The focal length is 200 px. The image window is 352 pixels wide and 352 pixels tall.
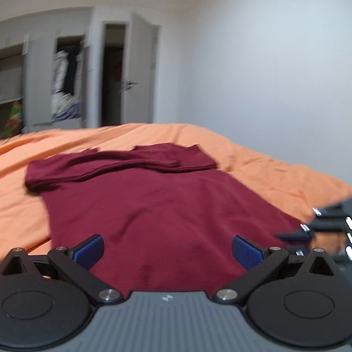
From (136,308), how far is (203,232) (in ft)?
0.68

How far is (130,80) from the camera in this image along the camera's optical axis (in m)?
2.25

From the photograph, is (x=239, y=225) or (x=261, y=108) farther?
(x=261, y=108)

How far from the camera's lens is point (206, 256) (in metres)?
0.21

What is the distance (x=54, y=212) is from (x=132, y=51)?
8.079 feet

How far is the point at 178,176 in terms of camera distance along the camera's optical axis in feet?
1.38

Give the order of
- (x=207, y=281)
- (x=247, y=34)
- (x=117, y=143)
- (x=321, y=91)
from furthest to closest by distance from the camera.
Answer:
(x=247, y=34)
(x=321, y=91)
(x=117, y=143)
(x=207, y=281)

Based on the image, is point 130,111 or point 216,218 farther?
point 130,111

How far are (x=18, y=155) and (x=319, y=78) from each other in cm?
176.7

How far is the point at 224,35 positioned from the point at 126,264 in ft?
7.86

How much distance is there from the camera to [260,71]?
154.7 centimetres

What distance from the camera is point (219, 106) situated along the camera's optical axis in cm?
221.2

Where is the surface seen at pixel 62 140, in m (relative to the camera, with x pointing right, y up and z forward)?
(-0.400, 0.128, 0.625)

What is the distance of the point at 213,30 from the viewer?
1.94m

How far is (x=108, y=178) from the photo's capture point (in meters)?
0.37

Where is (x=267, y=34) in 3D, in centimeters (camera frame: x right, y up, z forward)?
(82.1, 126.5, 131.9)

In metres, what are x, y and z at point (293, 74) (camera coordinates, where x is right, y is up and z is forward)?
(0.938, 0.815, 1.252)

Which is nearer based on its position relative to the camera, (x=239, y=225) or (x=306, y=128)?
(x=239, y=225)

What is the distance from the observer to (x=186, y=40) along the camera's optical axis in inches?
98.67

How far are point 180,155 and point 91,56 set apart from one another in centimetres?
270.5

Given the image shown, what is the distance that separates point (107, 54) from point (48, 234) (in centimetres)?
354.6

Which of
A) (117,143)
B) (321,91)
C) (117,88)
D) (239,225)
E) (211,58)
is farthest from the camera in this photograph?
(117,88)

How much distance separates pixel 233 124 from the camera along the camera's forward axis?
2.05m
